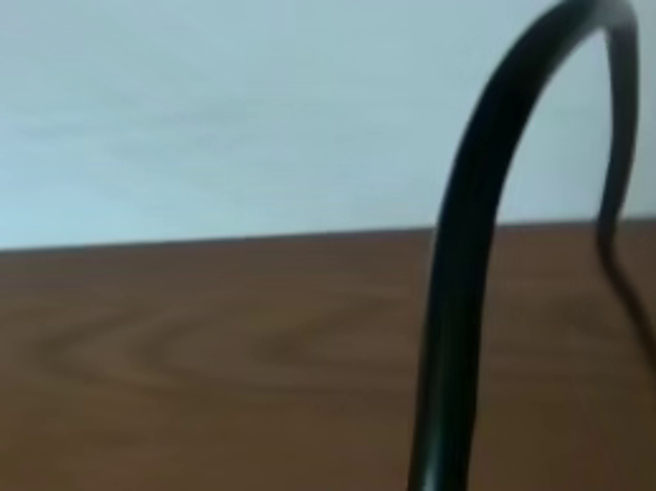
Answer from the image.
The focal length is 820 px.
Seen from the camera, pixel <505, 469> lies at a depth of 52.8 cm.
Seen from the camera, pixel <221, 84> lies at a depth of 56.1 cm.
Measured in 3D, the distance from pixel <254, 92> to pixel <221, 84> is 2.2 cm.
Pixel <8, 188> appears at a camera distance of 68.8 cm.
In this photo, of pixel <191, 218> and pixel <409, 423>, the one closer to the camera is pixel <409, 423>.
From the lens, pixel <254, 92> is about 56.1 cm away.
